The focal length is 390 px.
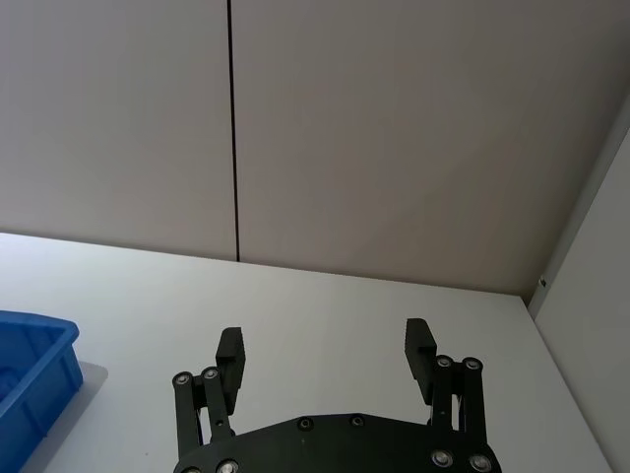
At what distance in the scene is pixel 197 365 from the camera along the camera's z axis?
16.76 inches

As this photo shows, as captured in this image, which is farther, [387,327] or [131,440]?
[387,327]

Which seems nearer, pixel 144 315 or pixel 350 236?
pixel 144 315

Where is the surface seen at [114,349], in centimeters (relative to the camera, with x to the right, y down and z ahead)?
(-22.4, 12.7, 43.4)

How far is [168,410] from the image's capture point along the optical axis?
37.7 cm

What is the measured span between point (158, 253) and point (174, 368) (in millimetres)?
223

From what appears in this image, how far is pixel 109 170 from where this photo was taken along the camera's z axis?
54.4cm

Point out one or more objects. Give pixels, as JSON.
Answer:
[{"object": "box", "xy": [38, 355]}]

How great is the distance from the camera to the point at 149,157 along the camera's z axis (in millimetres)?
526

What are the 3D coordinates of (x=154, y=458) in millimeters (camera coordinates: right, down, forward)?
(-140, 195, 337)

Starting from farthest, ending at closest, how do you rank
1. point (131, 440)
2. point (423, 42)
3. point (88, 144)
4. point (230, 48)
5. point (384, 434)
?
point (88, 144)
point (230, 48)
point (423, 42)
point (131, 440)
point (384, 434)

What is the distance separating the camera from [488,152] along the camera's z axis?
46.8 cm

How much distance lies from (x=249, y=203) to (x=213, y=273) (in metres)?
0.115

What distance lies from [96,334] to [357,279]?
34.5 centimetres

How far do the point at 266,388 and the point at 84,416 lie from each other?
17.4cm

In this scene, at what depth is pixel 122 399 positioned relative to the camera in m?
0.383

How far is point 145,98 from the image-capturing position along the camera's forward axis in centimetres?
48.4

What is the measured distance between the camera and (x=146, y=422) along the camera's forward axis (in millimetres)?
365
